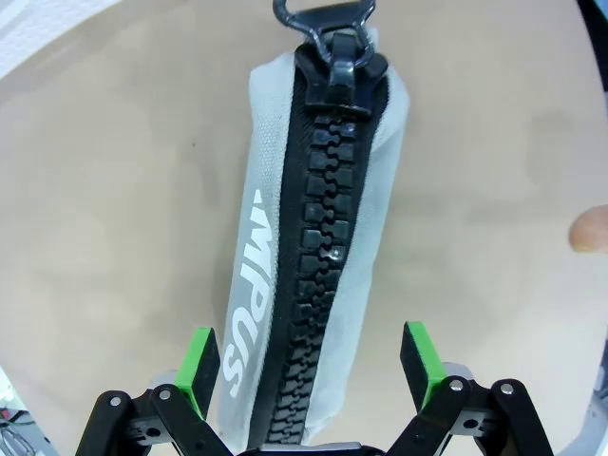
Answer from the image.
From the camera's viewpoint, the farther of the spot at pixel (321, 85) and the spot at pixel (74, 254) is the spot at pixel (74, 254).
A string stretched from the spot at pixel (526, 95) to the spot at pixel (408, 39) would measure 85 mm.
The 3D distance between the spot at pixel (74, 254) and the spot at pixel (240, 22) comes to 191 mm.
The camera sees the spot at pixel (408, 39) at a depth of 172 mm.
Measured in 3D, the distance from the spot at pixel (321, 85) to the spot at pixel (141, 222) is 152 mm.
